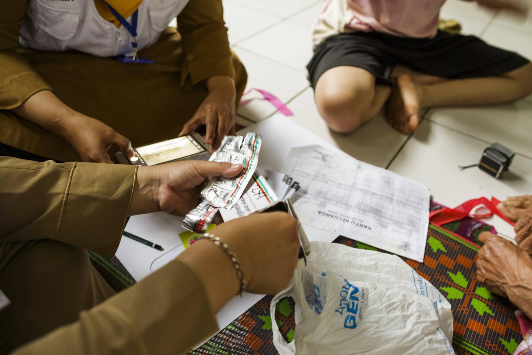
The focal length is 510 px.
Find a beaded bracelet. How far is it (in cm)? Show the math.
Location: (231, 257)
Opposite edges: (208, 233), (245, 290)
Span in the image = √((245 − 208)² + (290 − 233)²) = 68 px
Real span ≈ 6.9 cm
Distance from the camera = focal length × real span / span in the image = 510 × 6.9 / 68 = 51.8 cm
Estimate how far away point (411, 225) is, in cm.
84.3
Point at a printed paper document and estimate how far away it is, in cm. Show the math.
Location: (359, 201)
Opposite edges: (285, 163), (425, 233)
Span in the image = √((425 − 285)² + (233 − 163)²) = 157 px
Real span ≈ 26.9 cm
Distance from the camera = focal length × real span / span in the image = 510 × 26.9 / 157 = 87.4 cm
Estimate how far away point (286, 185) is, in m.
0.87
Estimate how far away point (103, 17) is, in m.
0.81
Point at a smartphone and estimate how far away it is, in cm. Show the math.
Location: (168, 151)
Opposite edges: (117, 159), (208, 145)
Span in the image = √((208 − 117)² + (159 − 145)²) = 92 px
Real span ≈ 14.8 cm
Distance from the camera = focal length × real span / span in the image = 510 × 14.8 / 92 = 82.0 cm
